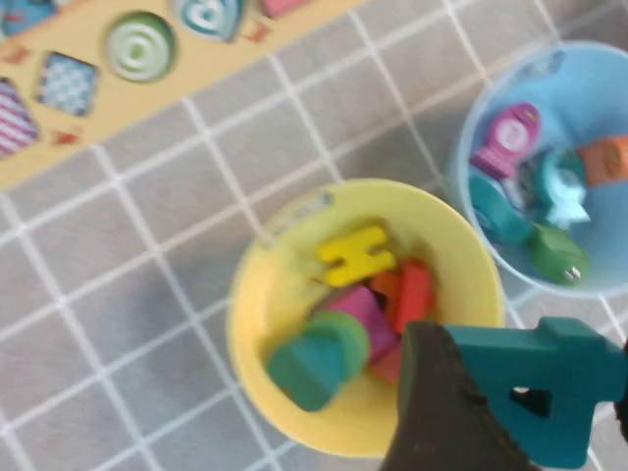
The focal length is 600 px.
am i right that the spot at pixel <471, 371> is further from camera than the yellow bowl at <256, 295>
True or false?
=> false
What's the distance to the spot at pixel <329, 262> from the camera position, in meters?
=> roughly 0.30 meters
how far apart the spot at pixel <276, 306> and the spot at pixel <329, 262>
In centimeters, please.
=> roughly 3 centimeters
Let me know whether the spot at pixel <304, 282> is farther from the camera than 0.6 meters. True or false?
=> false
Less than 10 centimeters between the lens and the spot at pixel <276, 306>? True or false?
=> false
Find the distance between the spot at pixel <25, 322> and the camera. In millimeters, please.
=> roughly 272 millimeters
